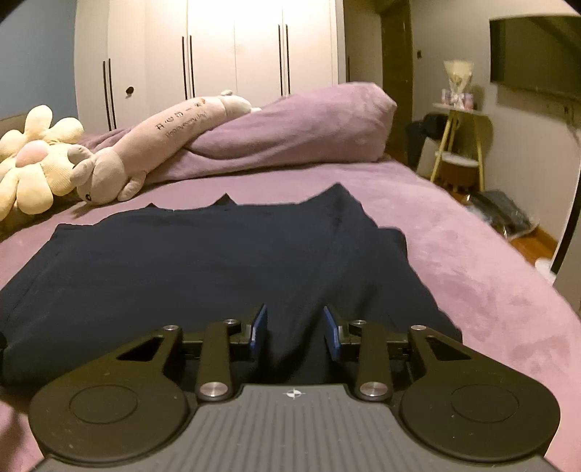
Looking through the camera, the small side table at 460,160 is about 173.4 cm away.
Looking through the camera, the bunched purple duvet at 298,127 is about 66.6 cm away.
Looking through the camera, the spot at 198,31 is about 159.3 cm away.
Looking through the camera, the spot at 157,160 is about 68.7 cm away.
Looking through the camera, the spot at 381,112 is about 68.3 cm away.
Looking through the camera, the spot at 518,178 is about 135.5 cm away.
